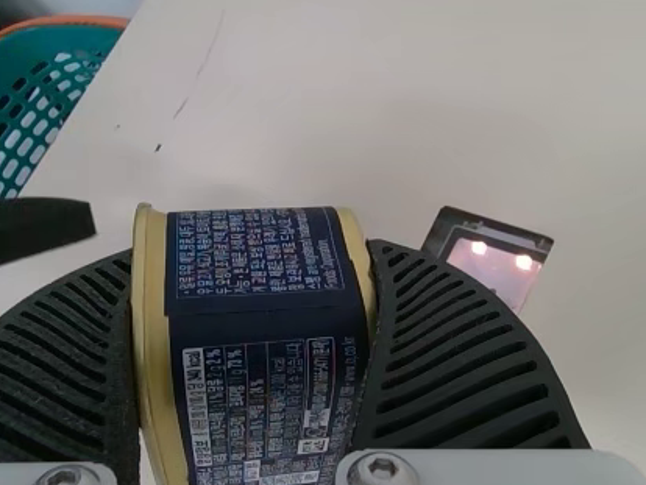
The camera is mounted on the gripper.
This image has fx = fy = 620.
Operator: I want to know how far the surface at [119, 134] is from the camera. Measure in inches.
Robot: 19.4 inches
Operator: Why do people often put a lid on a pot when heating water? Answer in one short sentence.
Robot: A lid traps heat and steam, so the water boils sooner.
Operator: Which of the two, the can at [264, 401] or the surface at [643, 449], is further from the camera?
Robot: the surface at [643, 449]
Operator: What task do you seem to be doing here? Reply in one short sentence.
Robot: I seem to be picking up or moving a can over a pale surface.
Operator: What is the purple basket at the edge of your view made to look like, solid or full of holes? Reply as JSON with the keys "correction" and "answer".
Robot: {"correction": "The basket is green with an orange rim, not purple.", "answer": "full of holes"}
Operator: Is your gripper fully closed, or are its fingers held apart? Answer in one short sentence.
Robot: The fingers are held apart, closed around an object between them.
